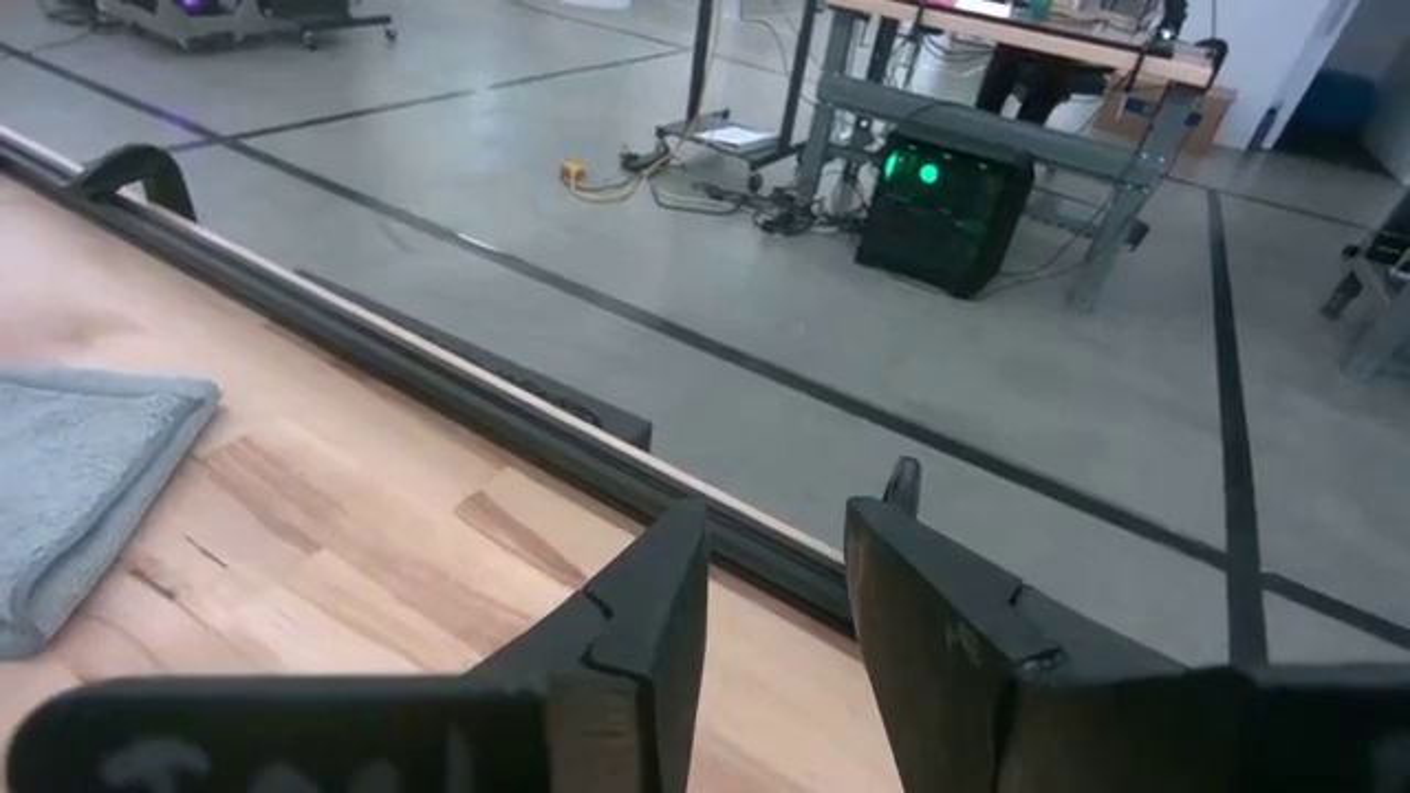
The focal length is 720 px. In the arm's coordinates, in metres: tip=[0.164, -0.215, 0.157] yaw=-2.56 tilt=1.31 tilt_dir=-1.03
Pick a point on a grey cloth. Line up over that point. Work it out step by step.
Grey cloth: pixel (100, 428)
Going straight down, the gripper lands: below the picture
Offset right in the picture ≈ -0.264 m
Offset up in the picture ≈ 0.176 m
Picture right, in the arm's axes = (cos(yaw), sin(yaw)) = (cos(-2.56), sin(-2.56)) = (-0.836, -0.549)
Picture up, in the arm's axes = (-sin(yaw), cos(yaw)) = (0.549, -0.836)
Move = offset right × picture right + offset up × picture up = -0.264 × (-0.836, -0.549) + 0.176 × (0.549, -0.836) = (0.317, -0.002) m
Target = tip + move = (0.164, -0.215) + (0.317, -0.002) = (0.481, -0.217) m
Distance to move = √(0.317² + (-0.002)²) = 0.317 m
Lined up before the move (within 0.02 m)? 0.317 ≥ 0.02, so no
